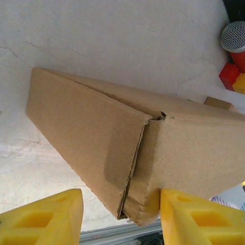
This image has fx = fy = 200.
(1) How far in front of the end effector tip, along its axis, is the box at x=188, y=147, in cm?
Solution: 1.3 centimeters.
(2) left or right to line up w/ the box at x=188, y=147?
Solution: Right.
